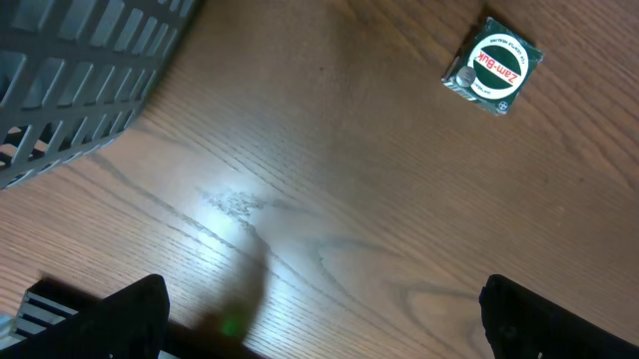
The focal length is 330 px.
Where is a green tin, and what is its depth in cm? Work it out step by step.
Position in the image: (495, 61)
Endpoints: (462, 47), (522, 87)
Size in pixels = √((522 − 462)² + (87 − 47)²) = 72 px
Real size ≈ 6.6 cm
Distance = focal length × real size / size in pixels = 330 × 6.6 / 72 = 30.2 cm
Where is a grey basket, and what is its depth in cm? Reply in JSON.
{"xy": [87, 48], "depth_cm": 15.9}
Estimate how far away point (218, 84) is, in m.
0.306
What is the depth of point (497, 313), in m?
0.084
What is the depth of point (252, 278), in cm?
35.3
